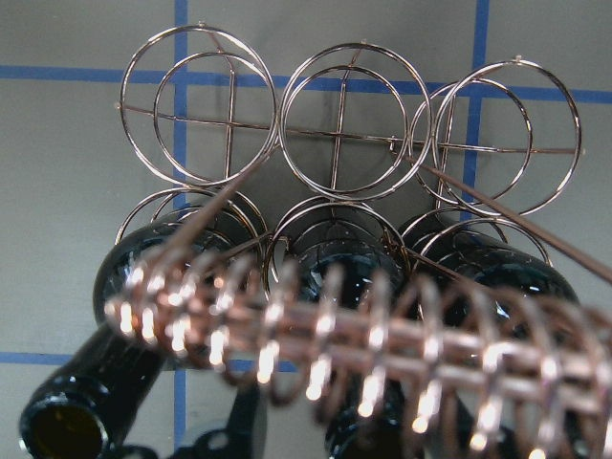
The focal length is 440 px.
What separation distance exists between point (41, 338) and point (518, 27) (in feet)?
1.54

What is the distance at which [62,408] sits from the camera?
11.5 cm

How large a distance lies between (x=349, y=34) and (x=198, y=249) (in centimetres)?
22.6

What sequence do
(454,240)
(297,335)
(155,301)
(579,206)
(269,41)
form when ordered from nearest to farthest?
1. (297,335)
2. (155,301)
3. (454,240)
4. (269,41)
5. (579,206)

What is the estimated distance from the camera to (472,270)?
217 millimetres

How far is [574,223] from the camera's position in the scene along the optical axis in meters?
0.37

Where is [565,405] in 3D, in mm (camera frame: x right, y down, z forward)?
(65, 46, 112)

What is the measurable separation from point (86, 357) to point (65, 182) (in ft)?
0.91

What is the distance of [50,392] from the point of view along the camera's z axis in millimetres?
115

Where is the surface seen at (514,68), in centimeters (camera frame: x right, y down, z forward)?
(16.2, -12.6, 35.2)

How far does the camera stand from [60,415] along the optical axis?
0.12 meters

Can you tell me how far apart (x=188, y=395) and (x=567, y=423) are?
32.4cm

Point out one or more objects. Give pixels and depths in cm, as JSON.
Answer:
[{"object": "twisted handle", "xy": [382, 354], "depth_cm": 11.2}]

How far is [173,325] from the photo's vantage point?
13.6 cm

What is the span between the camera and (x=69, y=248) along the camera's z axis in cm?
36.7

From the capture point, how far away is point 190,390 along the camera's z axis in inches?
15.20

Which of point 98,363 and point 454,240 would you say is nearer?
point 98,363

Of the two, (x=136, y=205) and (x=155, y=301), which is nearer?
(x=155, y=301)
